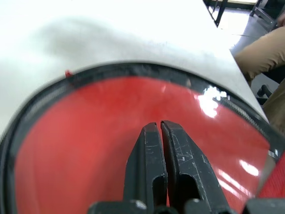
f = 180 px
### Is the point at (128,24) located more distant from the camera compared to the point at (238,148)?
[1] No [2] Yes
[2] Yes

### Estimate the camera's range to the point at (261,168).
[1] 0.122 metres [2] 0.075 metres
[1] 0.122 metres

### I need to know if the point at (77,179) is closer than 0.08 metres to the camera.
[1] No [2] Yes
[1] No

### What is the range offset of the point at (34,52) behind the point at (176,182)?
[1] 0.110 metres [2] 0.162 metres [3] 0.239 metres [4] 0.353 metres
[2] 0.162 metres

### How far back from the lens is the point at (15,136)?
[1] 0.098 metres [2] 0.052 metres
[1] 0.098 metres

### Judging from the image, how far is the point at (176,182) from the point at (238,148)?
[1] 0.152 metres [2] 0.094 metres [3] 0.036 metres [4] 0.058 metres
[2] 0.094 metres

